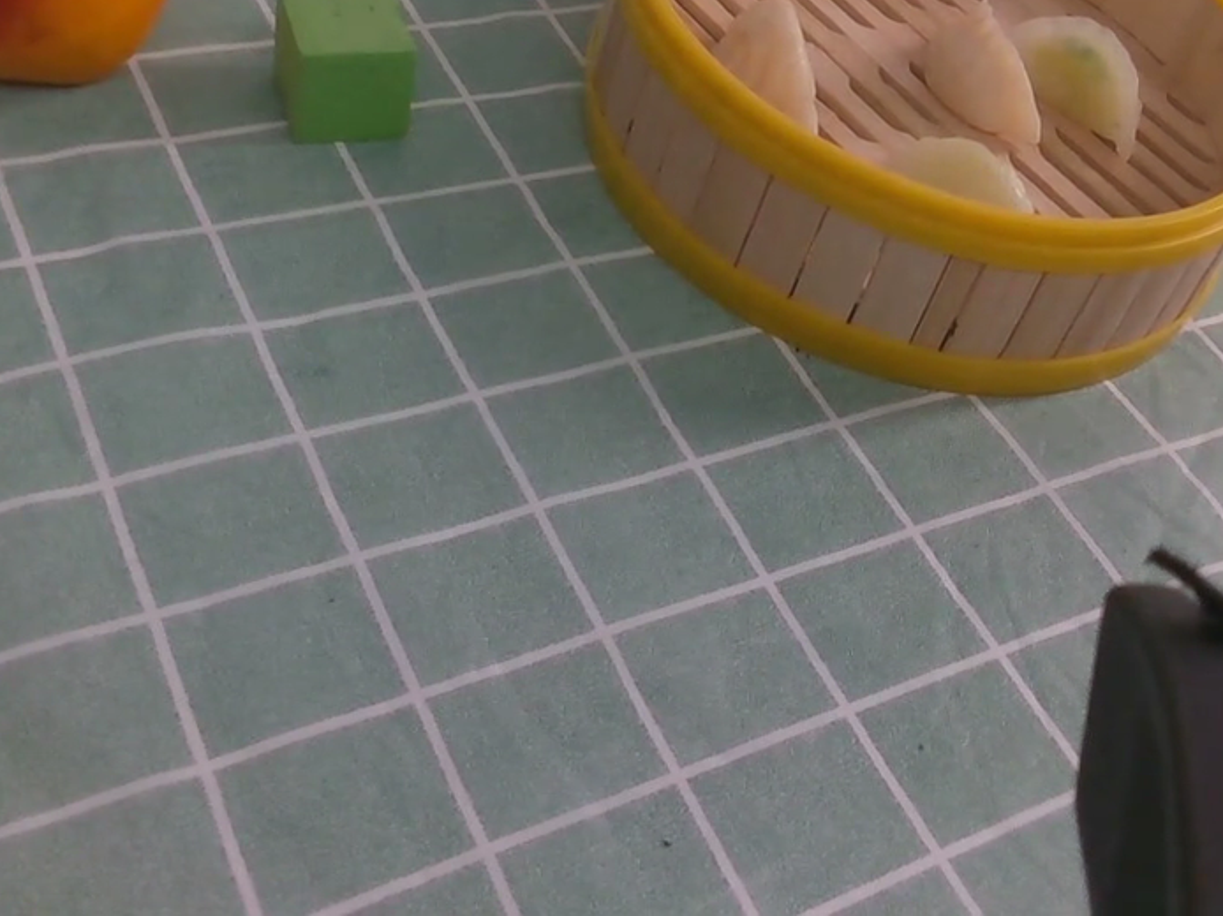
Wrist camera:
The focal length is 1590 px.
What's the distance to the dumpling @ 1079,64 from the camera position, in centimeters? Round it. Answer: about 54 centimeters
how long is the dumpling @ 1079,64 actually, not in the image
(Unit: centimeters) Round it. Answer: about 5 centimeters
